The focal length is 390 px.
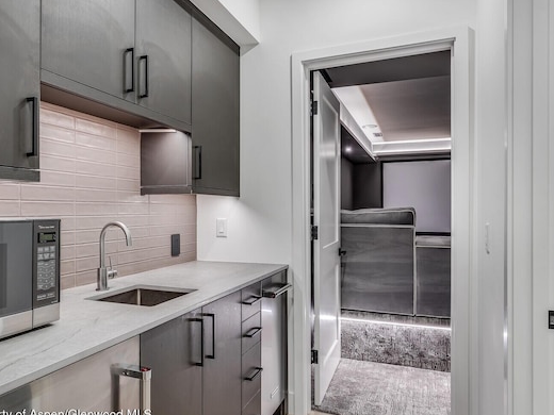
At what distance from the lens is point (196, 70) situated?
78.0 inches

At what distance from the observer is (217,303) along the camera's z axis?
1548mm

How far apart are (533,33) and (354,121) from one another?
14.1 feet

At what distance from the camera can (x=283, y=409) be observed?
2331 mm

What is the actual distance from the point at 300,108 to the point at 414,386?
2.02 m

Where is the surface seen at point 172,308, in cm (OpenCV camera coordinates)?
(-36, 34, 132)

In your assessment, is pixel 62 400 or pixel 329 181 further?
pixel 329 181

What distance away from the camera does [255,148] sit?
8.03 feet

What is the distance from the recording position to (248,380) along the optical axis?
1822 mm

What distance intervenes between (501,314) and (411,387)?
1.56 metres

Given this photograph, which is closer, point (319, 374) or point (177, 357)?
point (177, 357)

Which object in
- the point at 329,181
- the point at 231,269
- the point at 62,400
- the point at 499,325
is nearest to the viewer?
the point at 62,400

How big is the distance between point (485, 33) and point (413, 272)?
2.46 meters

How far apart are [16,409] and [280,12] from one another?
92.8 inches

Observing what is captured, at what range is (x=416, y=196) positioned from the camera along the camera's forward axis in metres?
8.11

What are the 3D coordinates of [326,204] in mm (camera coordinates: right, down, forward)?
(333, -18, 2676)

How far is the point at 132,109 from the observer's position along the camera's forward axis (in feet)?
5.02

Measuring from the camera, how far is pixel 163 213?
7.34 ft

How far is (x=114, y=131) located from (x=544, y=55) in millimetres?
1735

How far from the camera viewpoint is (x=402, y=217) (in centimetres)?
385

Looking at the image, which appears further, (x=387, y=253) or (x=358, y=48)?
(x=387, y=253)

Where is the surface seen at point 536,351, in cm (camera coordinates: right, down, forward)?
(79, 44, 123)

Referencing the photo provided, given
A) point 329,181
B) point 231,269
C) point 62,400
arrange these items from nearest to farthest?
1. point 62,400
2. point 231,269
3. point 329,181
